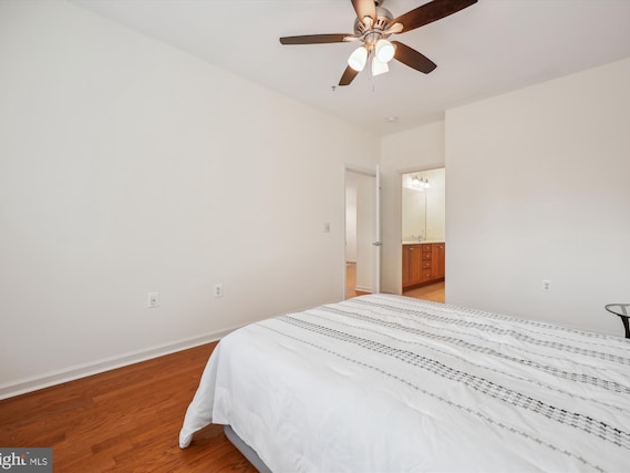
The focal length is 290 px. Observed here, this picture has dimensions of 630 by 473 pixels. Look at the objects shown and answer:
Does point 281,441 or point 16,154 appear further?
point 16,154

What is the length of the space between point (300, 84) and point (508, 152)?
239 cm

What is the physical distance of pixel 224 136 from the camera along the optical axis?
112 inches

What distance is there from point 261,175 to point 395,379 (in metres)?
2.59

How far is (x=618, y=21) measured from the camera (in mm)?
2017

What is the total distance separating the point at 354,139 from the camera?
4.17 m

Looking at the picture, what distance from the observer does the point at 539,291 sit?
292cm

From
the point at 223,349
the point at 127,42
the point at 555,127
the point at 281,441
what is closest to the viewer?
the point at 281,441

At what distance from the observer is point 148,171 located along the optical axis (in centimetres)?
241

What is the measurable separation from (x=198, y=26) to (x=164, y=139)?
0.90 m

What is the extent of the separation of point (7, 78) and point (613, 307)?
4336 mm

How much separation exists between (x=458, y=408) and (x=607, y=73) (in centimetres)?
351

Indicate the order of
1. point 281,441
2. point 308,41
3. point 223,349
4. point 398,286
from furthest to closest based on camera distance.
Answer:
point 398,286
point 308,41
point 223,349
point 281,441

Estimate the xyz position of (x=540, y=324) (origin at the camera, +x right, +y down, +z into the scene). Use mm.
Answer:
(1167, 450, 1442)

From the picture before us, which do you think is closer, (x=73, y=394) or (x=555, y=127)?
(x=73, y=394)

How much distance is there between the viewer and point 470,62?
8.41 feet

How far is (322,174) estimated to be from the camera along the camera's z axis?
12.2 ft

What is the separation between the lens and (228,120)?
113 inches

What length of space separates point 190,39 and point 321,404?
9.18 feet

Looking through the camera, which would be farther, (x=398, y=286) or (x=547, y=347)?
(x=398, y=286)

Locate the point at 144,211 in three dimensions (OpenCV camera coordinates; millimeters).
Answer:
(-1346, -203, 2392)

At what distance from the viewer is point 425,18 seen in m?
1.63

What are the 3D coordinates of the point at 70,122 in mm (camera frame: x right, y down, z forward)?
(-1661, -779, 2082)
